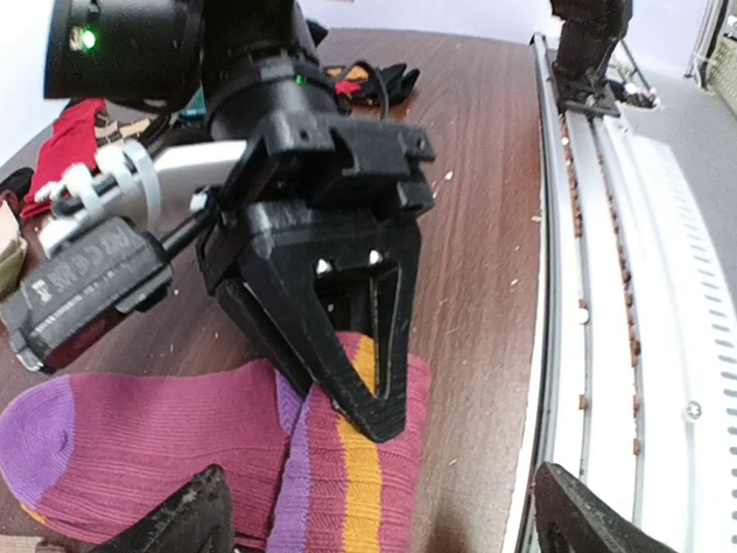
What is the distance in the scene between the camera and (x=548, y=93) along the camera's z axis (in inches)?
13.96

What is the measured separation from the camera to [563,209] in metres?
0.238

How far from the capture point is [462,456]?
0.478 ft

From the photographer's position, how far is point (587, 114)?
32.8 centimetres

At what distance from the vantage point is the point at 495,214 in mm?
238

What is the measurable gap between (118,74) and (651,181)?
34.8cm

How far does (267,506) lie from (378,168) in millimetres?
126

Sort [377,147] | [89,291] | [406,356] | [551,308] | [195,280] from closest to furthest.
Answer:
1. [89,291]
2. [377,147]
3. [406,356]
4. [551,308]
5. [195,280]

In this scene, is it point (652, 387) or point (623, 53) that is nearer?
point (652, 387)

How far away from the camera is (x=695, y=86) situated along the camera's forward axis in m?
0.411

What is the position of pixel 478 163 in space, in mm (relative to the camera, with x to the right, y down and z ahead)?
(81, -83, 274)

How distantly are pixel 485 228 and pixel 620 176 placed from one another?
140 millimetres

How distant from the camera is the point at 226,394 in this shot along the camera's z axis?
162 millimetres

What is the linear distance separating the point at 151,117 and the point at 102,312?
0.403 meters

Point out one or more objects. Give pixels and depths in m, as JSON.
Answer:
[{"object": "magenta-purple sock", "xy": [135, 447], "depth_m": 0.142}]

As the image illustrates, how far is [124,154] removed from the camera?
3.66 inches

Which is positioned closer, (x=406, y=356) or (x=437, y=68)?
(x=406, y=356)

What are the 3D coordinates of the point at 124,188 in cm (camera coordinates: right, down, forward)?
(-6.7, -2.5, 9.2)
